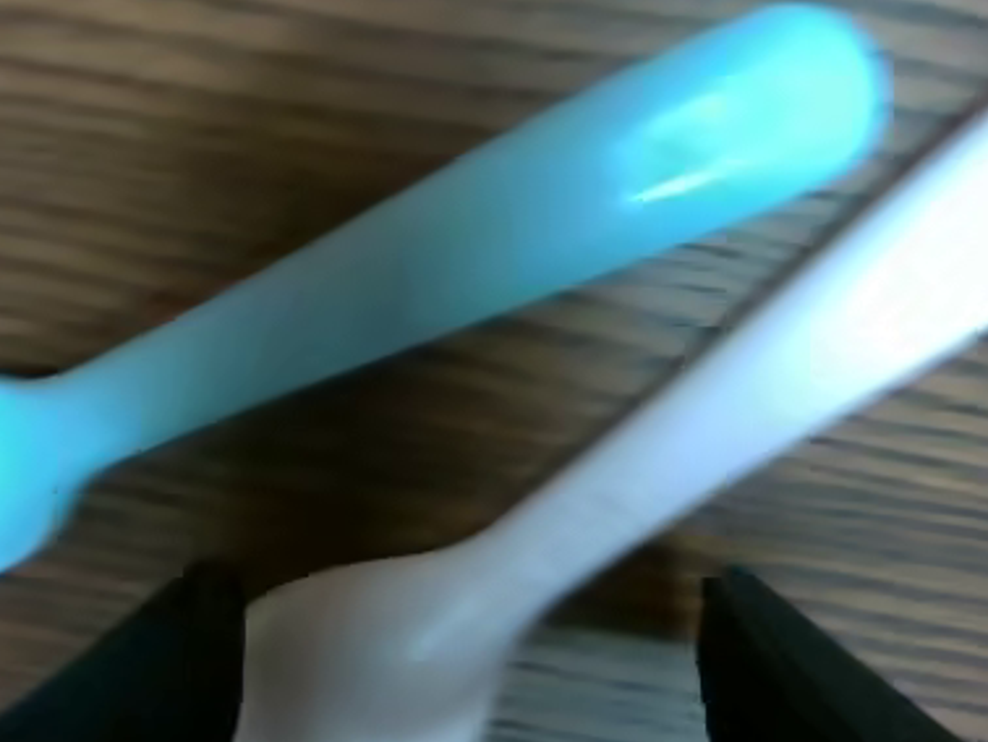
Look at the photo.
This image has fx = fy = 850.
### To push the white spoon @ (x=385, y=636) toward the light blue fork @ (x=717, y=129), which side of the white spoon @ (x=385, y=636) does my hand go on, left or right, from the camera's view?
Left.

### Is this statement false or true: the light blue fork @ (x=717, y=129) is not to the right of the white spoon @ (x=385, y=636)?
False.

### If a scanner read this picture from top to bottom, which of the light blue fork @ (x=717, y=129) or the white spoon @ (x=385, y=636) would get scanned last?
The white spoon.

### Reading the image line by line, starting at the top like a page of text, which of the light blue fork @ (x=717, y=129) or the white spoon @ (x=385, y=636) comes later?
The white spoon.

